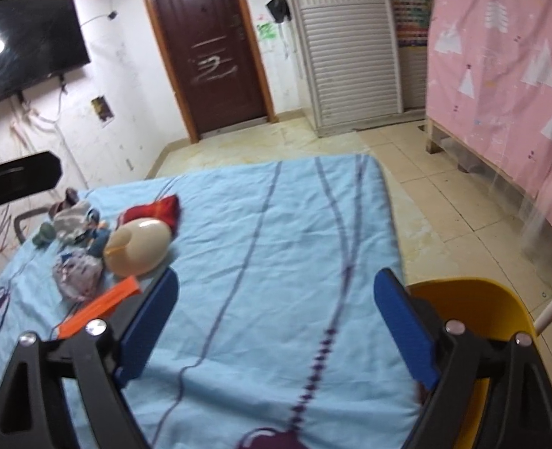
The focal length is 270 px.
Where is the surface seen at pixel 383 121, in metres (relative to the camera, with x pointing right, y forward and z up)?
(0.891, 2.019, 0.834)

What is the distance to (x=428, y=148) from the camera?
62.60 inches

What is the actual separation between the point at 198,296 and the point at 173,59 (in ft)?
8.748

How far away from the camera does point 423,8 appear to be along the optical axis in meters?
1.413

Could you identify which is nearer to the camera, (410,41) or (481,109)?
(481,109)

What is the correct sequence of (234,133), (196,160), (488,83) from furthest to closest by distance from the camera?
(234,133) > (196,160) > (488,83)

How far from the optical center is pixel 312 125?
85.83 inches

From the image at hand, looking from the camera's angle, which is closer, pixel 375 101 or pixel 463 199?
pixel 463 199

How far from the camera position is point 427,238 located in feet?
3.654

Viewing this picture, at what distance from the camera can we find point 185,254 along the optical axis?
249mm

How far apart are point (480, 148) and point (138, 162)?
2.392 meters

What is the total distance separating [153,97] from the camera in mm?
2277

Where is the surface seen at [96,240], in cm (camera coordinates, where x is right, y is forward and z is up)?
(-19.6, 25.3, -2.1)

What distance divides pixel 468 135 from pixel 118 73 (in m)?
2.565

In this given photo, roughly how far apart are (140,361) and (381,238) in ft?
0.624

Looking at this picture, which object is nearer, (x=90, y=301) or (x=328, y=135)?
(x=90, y=301)

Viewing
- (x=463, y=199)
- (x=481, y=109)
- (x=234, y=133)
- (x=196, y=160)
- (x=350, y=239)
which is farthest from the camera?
(x=234, y=133)

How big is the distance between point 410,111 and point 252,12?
5.371 ft

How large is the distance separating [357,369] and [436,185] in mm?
1527

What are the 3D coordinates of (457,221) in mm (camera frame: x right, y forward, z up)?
(891, 1124, -2)

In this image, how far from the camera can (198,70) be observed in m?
2.237

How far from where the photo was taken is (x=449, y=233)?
1.090 meters

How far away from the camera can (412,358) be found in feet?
0.237
